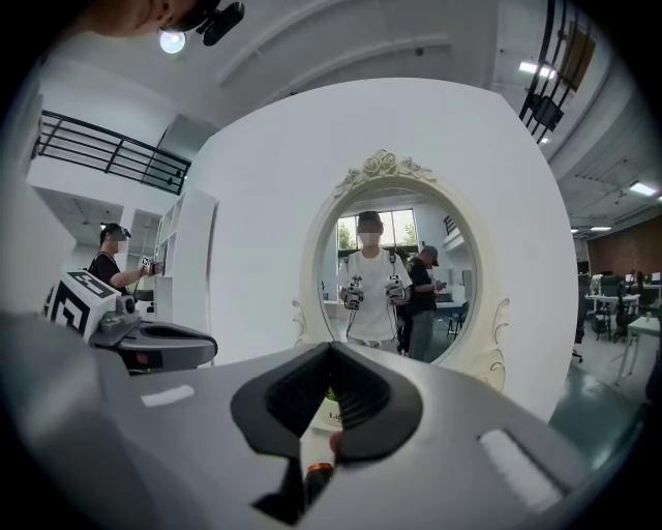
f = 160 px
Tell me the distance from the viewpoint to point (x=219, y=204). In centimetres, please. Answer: Approximately 103.2 centimetres.
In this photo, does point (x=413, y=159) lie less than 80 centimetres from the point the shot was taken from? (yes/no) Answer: Yes.
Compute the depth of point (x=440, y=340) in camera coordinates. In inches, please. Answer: Approximately 13.4 inches.
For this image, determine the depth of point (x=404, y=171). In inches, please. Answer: Approximately 15.1 inches.
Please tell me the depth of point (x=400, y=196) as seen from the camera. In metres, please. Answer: Approximately 0.433 metres.
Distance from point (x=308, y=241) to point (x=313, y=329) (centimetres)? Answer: Approximately 27.8 centimetres.
